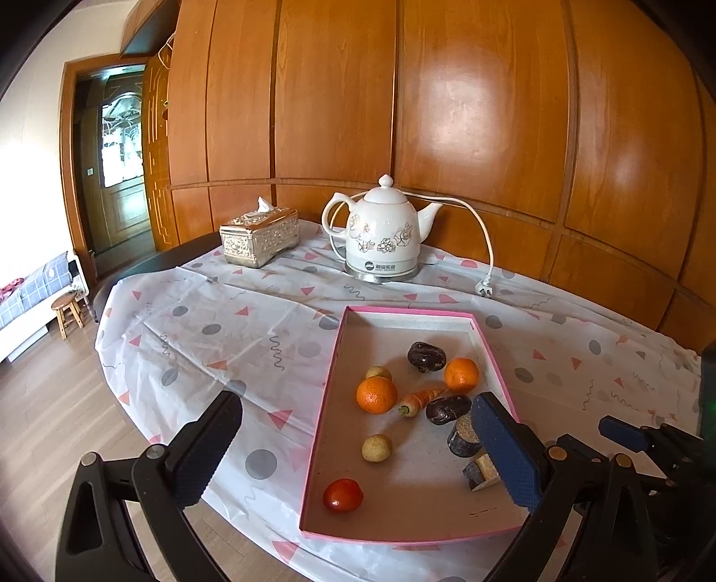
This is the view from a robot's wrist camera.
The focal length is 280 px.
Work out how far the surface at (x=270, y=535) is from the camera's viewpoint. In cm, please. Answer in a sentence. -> The distance from the camera to the surface at (x=270, y=535) is 17.1 centimeters.
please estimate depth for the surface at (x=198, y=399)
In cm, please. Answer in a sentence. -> The z-distance from the camera to the surface at (x=198, y=399) is 26.3 centimeters.
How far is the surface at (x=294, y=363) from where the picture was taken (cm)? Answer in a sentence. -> The distance between the lens and the surface at (x=294, y=363) is 32.7 centimeters.
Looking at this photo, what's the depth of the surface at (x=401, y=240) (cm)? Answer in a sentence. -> From the lens, the surface at (x=401, y=240) is about 47.5 centimeters away.
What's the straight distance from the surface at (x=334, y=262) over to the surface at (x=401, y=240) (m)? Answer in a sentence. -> Taking depth into account, the surface at (x=334, y=262) and the surface at (x=401, y=240) are 0.169 meters apart.
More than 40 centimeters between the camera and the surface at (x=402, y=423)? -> no
